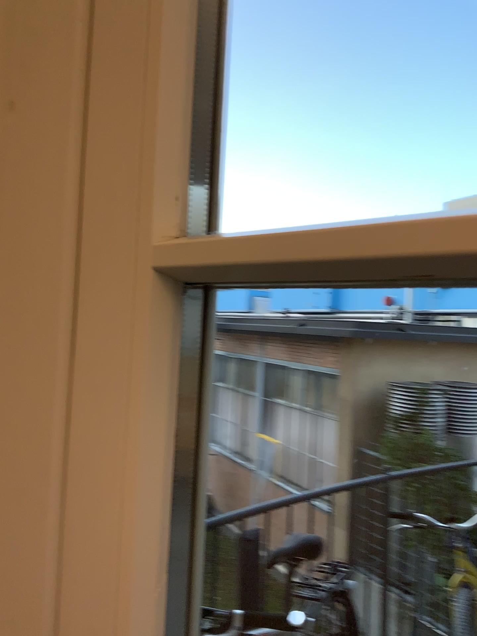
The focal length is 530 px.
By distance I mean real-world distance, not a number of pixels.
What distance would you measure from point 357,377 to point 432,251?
3.16 ft

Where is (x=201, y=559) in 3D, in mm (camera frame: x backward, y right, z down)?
(-402, -28, 188)

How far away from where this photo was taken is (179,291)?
369 millimetres

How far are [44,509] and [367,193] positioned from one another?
984 millimetres

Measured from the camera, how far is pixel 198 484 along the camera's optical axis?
390mm

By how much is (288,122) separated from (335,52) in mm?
248

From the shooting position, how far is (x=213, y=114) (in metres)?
0.40

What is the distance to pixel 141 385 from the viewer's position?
35 centimetres

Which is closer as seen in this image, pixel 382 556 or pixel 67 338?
pixel 67 338

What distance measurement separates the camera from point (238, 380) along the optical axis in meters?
0.81

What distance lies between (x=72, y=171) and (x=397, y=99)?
1105 mm

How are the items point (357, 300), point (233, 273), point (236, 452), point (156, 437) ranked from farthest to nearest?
point (357, 300) > point (236, 452) > point (156, 437) > point (233, 273)

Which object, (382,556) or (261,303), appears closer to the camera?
(261,303)

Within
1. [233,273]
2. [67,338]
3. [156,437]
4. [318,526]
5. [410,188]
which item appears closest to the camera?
[233,273]

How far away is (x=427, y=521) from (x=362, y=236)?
140 cm

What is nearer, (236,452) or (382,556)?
(236,452)

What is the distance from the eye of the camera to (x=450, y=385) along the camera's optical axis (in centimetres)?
152

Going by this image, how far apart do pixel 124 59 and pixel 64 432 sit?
0.28 meters

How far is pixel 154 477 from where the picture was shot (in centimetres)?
35

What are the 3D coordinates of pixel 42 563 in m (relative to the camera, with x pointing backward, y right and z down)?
(-0.41, -0.15, 0.19)

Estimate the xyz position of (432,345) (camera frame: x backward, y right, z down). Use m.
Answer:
(-1.45, 0.53, 0.09)

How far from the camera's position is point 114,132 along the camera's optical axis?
386mm

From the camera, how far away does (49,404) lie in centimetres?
41
